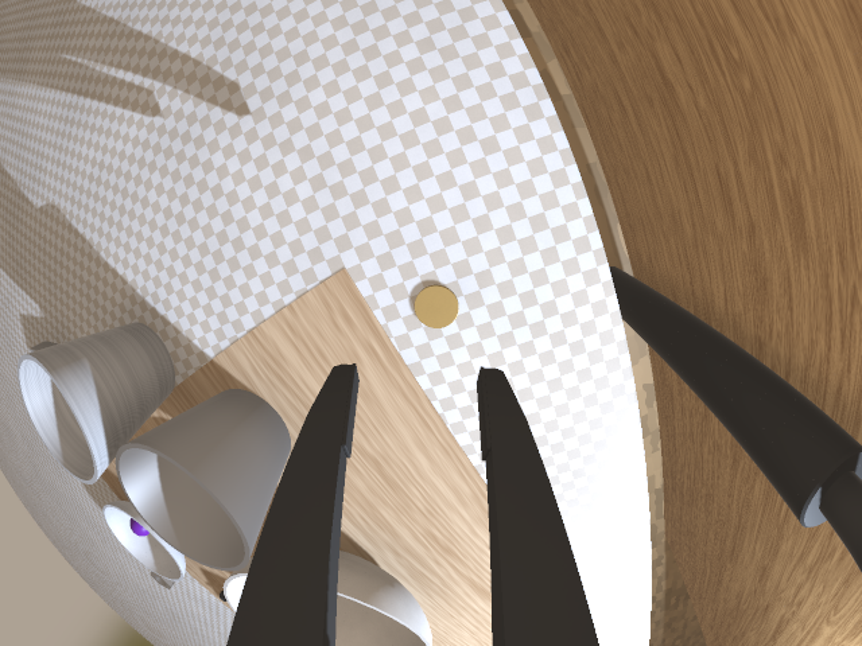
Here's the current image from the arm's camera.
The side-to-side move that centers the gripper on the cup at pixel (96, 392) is 0.18 meters left.
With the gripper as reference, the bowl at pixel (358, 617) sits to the left.
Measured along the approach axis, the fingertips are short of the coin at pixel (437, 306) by 0.06 meters.
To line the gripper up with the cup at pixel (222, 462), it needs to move 0.10 meters left.
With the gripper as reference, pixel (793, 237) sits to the right.
